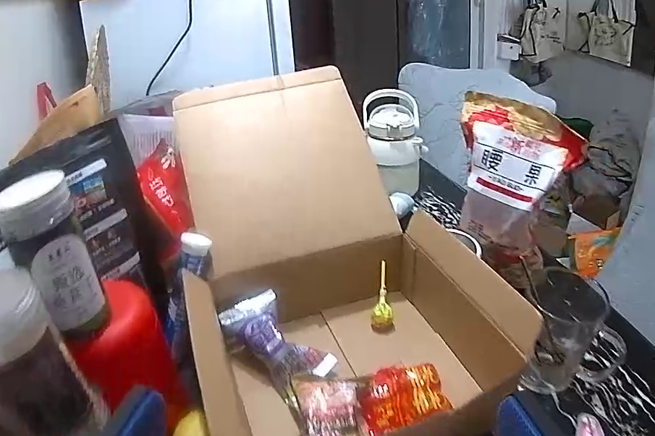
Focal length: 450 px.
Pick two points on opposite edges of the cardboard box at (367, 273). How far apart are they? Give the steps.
Actual size ≈ 28.0 cm
Endpoints: (187, 307), (473, 254)
Size in pixels = √((473 - 187)² + (307 - 254)²) = 291 px
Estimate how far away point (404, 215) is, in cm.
73.1
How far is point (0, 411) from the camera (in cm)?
21.6
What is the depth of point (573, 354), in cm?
36.8
